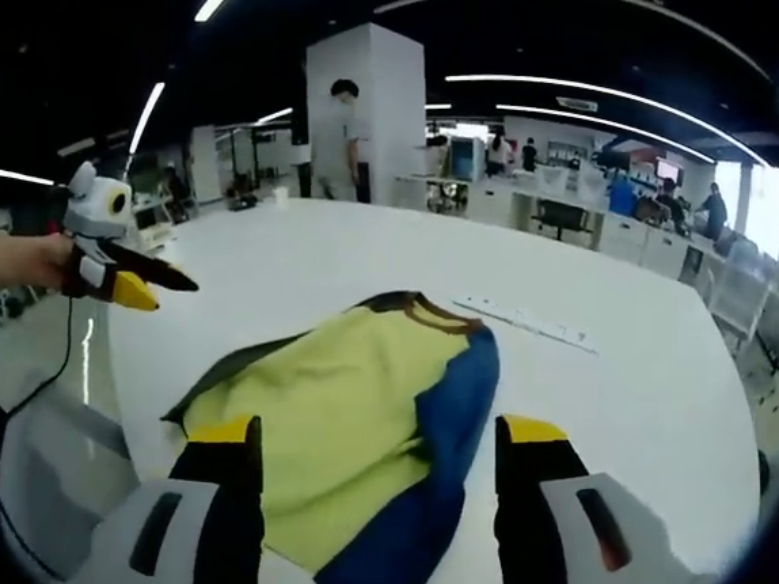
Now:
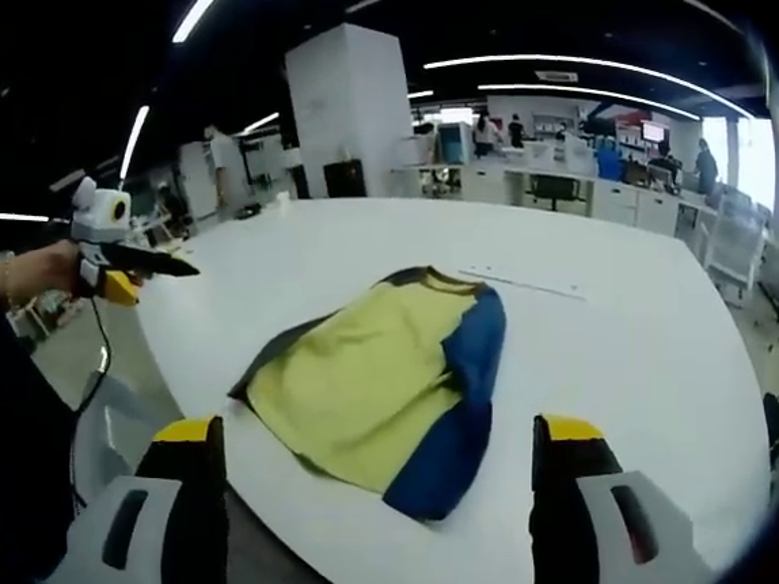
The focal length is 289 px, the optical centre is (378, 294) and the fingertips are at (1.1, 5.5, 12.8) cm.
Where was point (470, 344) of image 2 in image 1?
[451, 402]
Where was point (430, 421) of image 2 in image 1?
[387, 497]
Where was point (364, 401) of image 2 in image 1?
[313, 455]
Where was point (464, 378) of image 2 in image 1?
[436, 449]
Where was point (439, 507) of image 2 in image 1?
out of view
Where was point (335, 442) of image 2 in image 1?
[271, 501]
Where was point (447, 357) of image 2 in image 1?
[419, 419]
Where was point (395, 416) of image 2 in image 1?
[346, 482]
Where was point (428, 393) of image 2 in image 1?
[390, 460]
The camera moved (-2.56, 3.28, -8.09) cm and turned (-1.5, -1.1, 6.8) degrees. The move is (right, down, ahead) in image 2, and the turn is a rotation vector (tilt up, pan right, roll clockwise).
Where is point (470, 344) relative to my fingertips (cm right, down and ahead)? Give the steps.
Match in image 1: (451, 402)
Lens distortion: too large to triangulate
Depth by eye: about 36.1 cm
Right of the camera: about 12.1 cm
Down from the camera: about 6.6 cm
Offset = (right, down, depth) - fingertips = (12.1, 6.6, 36.1) - (1.1, 5.5, 12.8) = (11.0, 1.1, 23.3) cm
Between the fingers? no
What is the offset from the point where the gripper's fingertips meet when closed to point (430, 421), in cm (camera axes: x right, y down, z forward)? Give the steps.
Match in image 1: (387, 497)
Lens distortion: too large to triangulate
Depth by eye: about 30.6 cm
Right of the camera: about 6.1 cm
Down from the camera: about 14.7 cm
Offset = (right, down, depth) - fingertips = (6.1, 14.7, 30.6) - (1.1, 5.5, 12.8) = (5.0, 9.2, 17.8) cm
Between the fingers? no
